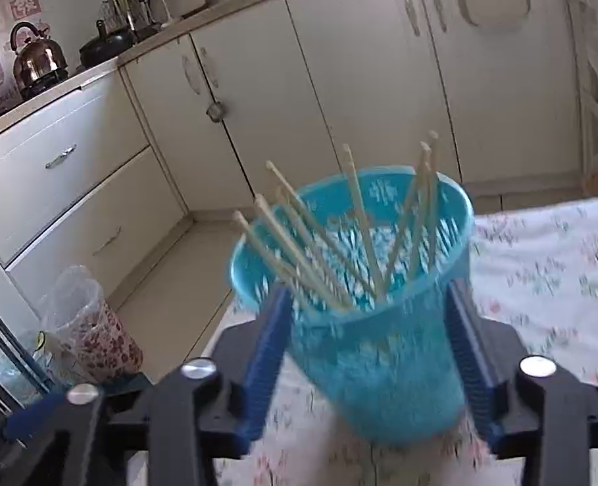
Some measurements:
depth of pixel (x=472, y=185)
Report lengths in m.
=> Depth: 1.12 m.
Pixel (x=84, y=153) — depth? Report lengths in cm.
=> Around 125 cm.
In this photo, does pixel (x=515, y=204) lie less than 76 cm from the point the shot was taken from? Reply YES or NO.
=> NO
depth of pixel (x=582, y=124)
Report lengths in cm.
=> 86 cm, roughly.
